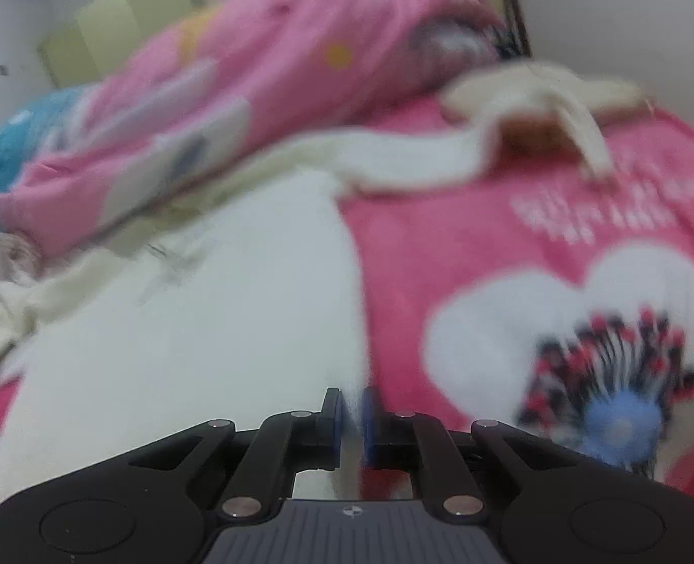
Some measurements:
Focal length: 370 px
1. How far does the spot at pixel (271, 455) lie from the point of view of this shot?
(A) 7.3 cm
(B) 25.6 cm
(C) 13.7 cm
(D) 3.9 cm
(A) 7.3 cm
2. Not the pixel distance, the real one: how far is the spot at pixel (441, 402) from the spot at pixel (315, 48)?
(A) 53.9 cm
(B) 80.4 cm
(A) 53.9 cm
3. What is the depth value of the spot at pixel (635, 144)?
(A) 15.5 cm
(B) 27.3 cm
(B) 27.3 cm
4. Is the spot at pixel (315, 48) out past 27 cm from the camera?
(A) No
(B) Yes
(B) Yes
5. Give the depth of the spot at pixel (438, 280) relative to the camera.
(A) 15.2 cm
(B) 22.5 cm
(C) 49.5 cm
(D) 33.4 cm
(B) 22.5 cm
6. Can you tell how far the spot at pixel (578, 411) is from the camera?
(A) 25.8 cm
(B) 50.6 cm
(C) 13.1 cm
(C) 13.1 cm
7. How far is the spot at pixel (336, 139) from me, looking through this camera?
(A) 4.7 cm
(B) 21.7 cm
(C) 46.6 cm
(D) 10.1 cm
(C) 46.6 cm
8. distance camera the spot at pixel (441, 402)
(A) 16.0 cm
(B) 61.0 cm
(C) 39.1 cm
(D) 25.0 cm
(A) 16.0 cm
